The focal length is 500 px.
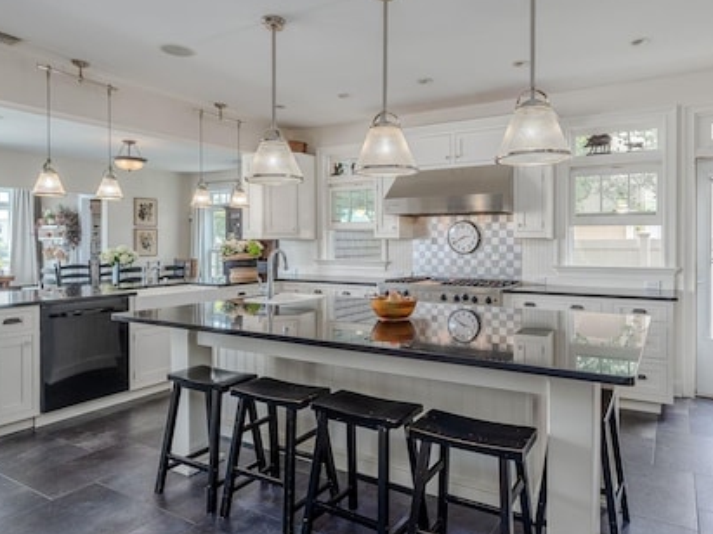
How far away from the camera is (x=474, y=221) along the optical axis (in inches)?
196

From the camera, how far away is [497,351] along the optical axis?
1.80 meters

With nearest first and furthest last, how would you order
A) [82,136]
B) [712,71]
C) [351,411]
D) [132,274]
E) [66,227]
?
[351,411] → [712,71] → [132,274] → [82,136] → [66,227]

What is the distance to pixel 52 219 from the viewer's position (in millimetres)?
9020

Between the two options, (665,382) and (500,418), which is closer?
(500,418)

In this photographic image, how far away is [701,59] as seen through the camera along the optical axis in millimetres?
3516

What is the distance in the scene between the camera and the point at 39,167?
331 inches

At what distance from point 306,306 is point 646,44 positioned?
117 inches

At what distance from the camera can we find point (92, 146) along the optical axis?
7.34 m

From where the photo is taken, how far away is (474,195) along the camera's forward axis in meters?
4.35

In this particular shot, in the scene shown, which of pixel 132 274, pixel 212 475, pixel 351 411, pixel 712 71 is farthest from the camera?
pixel 132 274

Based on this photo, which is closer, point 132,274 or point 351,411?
point 351,411

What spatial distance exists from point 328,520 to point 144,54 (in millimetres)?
3512

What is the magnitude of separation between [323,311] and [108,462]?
5.24ft

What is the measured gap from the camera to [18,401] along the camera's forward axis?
3706mm

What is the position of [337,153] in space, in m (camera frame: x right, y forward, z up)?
(-0.19, 6.00, 1.34)

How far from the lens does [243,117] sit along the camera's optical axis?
19.2 ft

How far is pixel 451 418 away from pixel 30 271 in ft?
29.3

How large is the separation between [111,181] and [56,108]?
2.98 feet

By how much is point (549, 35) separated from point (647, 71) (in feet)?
3.95

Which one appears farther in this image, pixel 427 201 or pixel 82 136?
pixel 82 136

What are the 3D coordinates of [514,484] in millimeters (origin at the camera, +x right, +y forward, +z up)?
(664, 2028, -905)

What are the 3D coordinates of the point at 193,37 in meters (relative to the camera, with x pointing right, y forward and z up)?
(-1.09, 3.61, 1.58)
